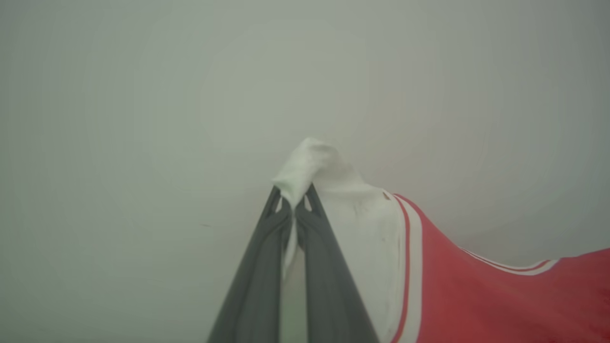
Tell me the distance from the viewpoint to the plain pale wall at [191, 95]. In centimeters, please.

It's 28 cm away.

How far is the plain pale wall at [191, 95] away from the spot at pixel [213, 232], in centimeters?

roughly 19 cm

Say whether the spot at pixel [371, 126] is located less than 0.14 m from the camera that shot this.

No

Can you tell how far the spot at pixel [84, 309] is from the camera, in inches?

14 in from the camera.

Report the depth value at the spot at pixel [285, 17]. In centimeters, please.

Roughly 28 cm from the viewpoint.

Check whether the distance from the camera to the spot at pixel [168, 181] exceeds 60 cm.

No

